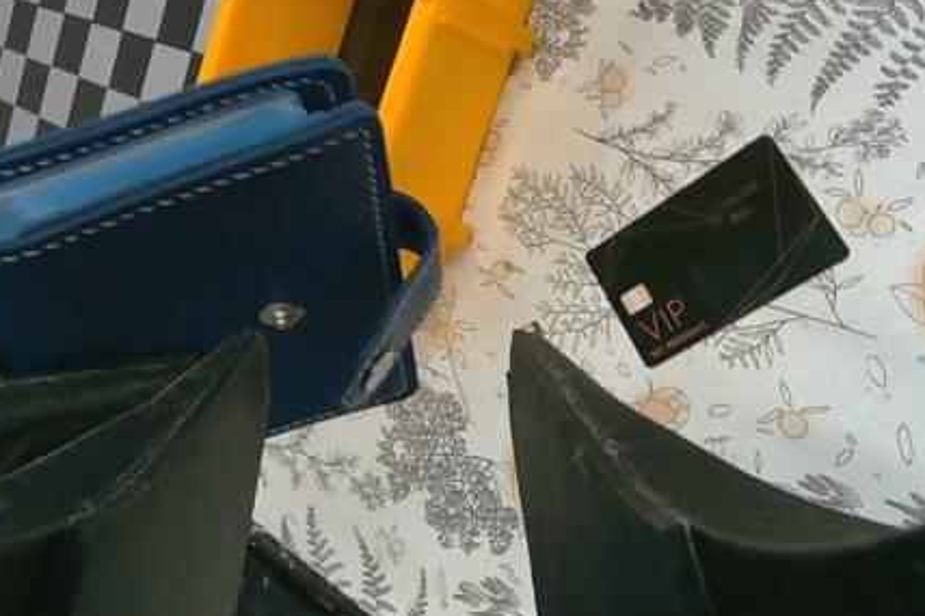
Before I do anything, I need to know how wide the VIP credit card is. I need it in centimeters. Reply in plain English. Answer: The VIP credit card is approximately 5.2 cm in width.
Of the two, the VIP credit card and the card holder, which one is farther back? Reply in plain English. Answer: Out of the VIP credit card and the card holder, the one further from the camera is the VIP credit card.
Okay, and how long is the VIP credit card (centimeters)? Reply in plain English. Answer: Judging from the image, the VIP credit card is about 8.3 cm long.
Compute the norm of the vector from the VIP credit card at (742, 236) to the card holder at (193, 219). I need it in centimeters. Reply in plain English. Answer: Straight-line distance, the VIP credit card at (742, 236) to the card holder at (193, 219): 24.0 cm.
